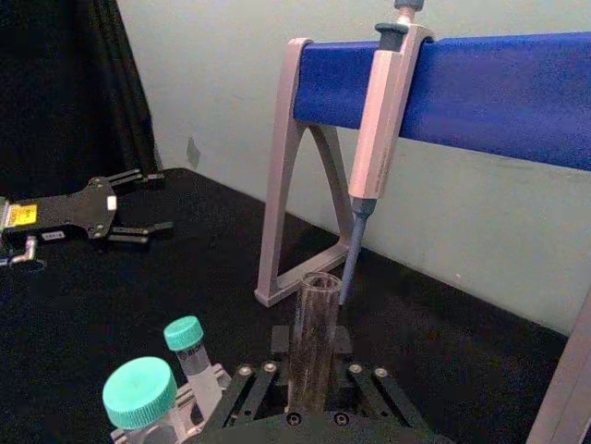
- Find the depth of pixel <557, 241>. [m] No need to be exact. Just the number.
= 0.33
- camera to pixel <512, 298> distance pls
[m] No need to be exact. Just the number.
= 0.38
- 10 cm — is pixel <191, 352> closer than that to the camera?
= no
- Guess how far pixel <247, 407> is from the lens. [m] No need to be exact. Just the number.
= 0.12
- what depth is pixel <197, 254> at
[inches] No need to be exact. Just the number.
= 21
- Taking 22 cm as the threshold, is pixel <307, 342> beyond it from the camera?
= no
